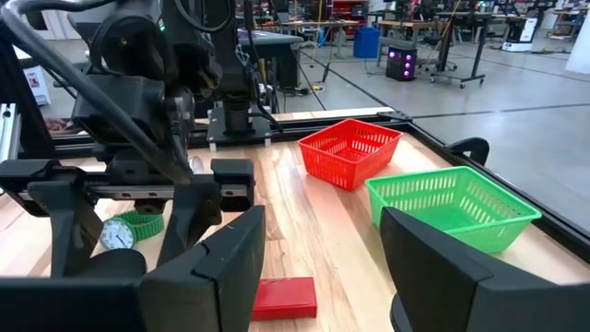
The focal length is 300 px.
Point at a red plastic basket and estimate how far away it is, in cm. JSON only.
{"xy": [350, 149], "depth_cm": 57.4}
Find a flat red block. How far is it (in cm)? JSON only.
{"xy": [283, 297], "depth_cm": 27.2}
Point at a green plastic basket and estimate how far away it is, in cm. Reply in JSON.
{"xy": [452, 207], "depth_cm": 40.8}
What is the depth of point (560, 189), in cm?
204.6
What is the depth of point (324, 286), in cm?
30.2
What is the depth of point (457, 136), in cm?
283.8
